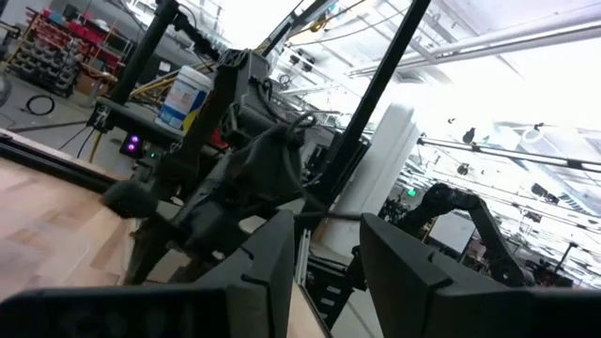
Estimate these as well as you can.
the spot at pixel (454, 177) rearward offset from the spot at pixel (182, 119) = 3.55 meters.
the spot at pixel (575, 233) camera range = 3.86 meters.
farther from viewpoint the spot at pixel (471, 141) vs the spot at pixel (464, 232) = The spot at pixel (471, 141).
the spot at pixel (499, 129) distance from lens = 3.77 meters.
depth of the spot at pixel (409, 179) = 4.49 meters.
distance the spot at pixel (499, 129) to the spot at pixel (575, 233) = 1.69 meters.
